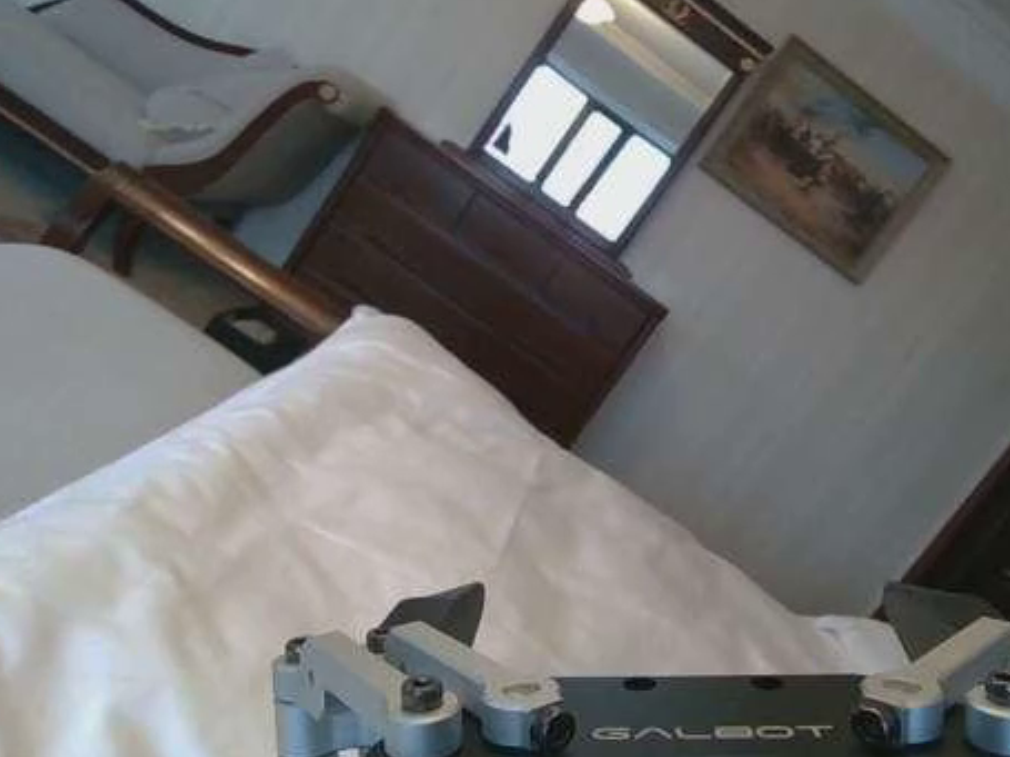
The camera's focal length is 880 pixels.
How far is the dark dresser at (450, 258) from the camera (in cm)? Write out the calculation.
Actual span ≈ 114.2 cm
Edge pixels: (336, 186), (625, 370)
Span in the image = √((625 - 336)² + (370 - 186)²) = 343 px
Depth = focal length · actual span / span in the image = 880 · 114.2 / 343 = 293.0 cm
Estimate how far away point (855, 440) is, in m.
3.66
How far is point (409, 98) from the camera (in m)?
3.29
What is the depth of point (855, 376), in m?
3.60
